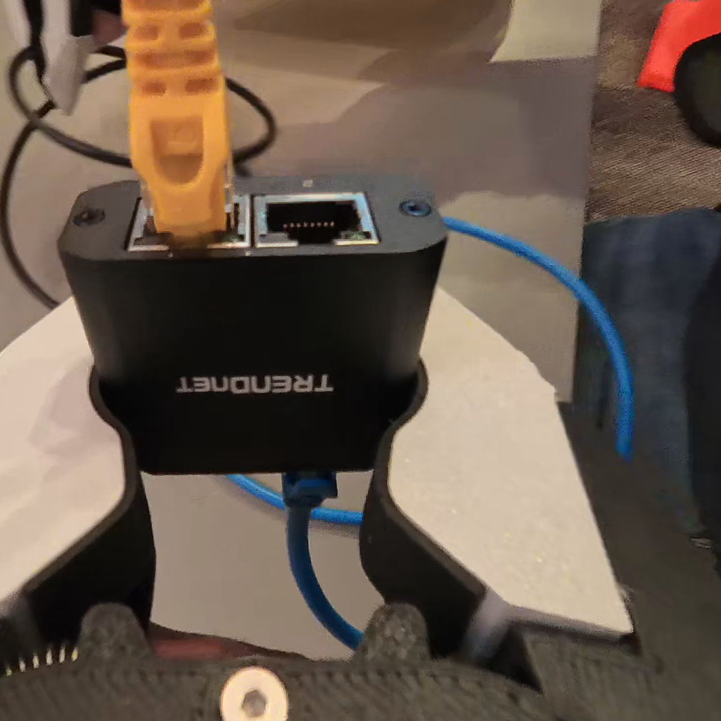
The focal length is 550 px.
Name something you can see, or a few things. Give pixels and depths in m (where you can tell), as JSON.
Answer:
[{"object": "blue cord", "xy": [301, 556]}, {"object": "switch", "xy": [252, 310], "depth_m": 0.078}, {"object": "yellow cord", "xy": [178, 112]}]

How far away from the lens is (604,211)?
4.051ft

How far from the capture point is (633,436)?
12.19 inches

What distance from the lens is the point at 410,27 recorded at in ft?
1.28

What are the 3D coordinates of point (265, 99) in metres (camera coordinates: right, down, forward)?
(-0.069, -0.179, 0.355)

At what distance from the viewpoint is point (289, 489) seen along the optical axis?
0.11m

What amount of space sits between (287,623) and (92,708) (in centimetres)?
21.5

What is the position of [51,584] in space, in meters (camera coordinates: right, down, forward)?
(-0.036, 0.026, 0.059)

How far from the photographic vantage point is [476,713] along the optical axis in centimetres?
5.3

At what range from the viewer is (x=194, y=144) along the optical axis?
64 millimetres

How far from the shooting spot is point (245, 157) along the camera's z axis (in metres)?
0.34

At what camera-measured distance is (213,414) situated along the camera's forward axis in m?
0.09
